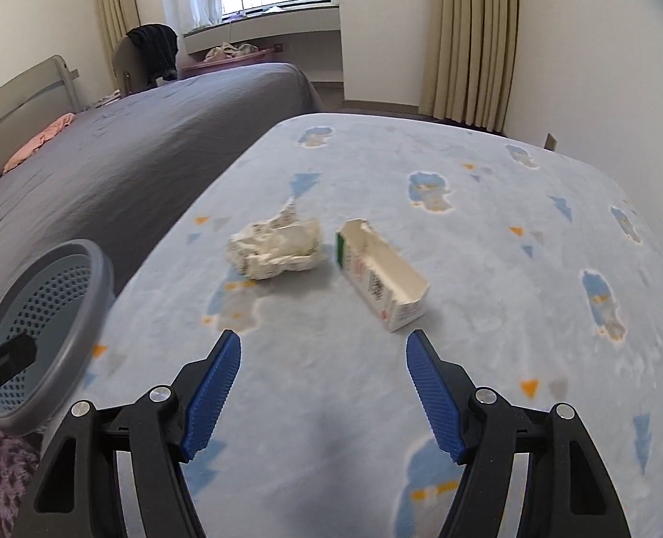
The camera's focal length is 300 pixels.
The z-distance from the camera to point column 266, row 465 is 5.6 inches.
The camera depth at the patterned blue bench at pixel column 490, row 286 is 8.8 inches.
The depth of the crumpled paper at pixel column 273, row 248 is 8.5 inches.
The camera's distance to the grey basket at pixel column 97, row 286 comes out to 8.6 inches.
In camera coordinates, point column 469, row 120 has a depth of 57.8 inches.
